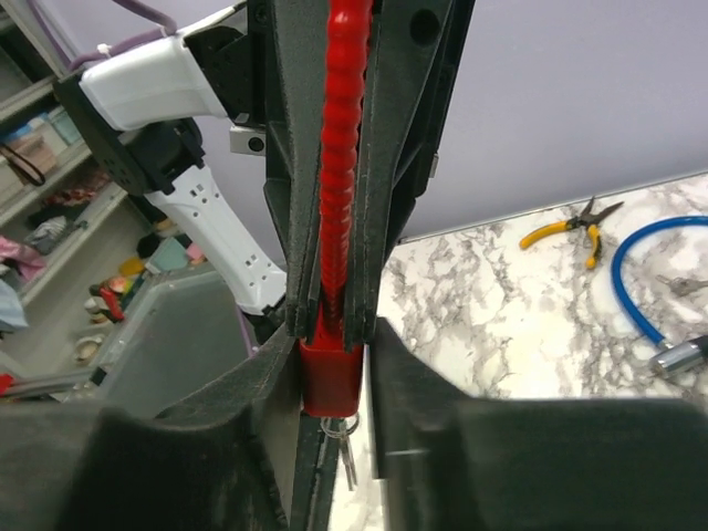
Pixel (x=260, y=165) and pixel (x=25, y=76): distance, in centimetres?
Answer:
240.0 centimeters
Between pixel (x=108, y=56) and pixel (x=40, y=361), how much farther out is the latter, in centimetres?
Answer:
184.4 centimeters
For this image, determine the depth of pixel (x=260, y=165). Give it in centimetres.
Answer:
78.9 centimeters
